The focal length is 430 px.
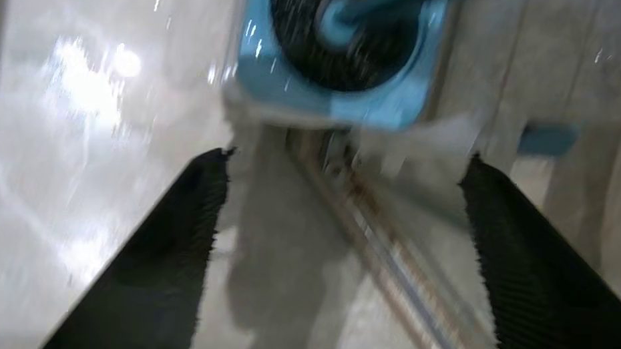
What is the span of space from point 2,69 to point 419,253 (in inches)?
14.88

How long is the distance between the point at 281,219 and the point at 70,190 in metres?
0.18

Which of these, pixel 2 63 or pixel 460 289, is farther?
pixel 460 289

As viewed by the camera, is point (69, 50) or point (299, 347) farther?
point (299, 347)

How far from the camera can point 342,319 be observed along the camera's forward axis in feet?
1.45

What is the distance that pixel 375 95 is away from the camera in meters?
0.20

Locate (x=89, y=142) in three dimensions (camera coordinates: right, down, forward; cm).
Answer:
(-17.9, -2.6, 34.3)

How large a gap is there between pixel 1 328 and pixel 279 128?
29.0 centimetres

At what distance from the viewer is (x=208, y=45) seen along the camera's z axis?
348 mm

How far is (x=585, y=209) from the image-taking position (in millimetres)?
462

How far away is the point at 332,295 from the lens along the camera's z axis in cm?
43.2

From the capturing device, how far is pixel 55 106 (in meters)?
0.33

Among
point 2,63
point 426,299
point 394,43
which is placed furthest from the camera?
point 426,299

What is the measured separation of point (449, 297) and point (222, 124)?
0.28 meters

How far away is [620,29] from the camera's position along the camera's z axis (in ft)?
1.41

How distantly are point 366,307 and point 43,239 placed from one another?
0.31 metres

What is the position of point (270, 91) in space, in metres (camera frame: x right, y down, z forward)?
(-0.018, -0.037, 0.192)

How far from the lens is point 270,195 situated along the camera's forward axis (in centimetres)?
39.0

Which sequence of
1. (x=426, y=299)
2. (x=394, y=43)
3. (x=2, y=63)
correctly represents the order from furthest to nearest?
1. (x=426, y=299)
2. (x=2, y=63)
3. (x=394, y=43)

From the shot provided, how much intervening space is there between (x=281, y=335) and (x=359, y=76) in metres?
0.32

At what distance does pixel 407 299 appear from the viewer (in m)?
0.41

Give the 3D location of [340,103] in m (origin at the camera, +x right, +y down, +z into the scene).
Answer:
(0.014, -0.033, 0.200)
